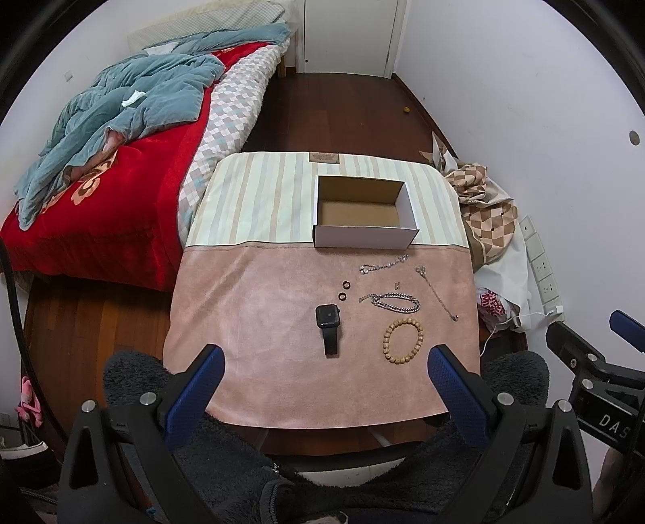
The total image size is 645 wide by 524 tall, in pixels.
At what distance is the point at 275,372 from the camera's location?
358mm

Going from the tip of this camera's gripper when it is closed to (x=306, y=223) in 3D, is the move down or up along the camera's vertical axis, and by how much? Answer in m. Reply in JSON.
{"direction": "up", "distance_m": 0.132}

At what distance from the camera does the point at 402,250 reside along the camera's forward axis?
0.462 m

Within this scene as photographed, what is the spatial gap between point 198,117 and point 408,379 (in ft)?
2.829

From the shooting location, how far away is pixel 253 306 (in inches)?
15.80

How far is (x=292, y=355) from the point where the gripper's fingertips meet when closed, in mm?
263

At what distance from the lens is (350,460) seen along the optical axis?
33.6 cm

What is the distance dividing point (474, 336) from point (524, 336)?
0.670 metres

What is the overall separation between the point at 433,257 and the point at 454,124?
124.5 centimetres

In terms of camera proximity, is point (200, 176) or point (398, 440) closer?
point (200, 176)

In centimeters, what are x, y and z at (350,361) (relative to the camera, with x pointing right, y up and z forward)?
(4.2, -13.8, 37.2)

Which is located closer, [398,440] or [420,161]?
[398,440]

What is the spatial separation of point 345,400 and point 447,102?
1.684 m

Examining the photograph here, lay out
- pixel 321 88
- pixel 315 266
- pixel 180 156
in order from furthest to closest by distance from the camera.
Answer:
pixel 321 88 > pixel 180 156 > pixel 315 266

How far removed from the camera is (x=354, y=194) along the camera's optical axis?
1.598 feet

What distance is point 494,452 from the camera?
4.2 cm

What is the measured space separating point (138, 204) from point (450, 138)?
1.603 metres

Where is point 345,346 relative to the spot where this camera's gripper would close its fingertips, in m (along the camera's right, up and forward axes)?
(0.034, -0.081, 0.252)

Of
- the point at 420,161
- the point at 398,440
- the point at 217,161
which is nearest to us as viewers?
the point at 217,161

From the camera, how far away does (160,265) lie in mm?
538

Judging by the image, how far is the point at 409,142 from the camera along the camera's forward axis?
1346 mm

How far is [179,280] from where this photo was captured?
411mm

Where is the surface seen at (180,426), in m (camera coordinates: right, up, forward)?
(-0.052, -0.055, 0.065)

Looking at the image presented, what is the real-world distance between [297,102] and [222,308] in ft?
5.621

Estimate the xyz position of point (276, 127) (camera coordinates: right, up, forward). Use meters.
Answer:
(-0.297, 0.914, 1.331)

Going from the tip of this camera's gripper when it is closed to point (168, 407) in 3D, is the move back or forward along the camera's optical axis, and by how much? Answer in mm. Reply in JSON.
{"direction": "back", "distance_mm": 67}
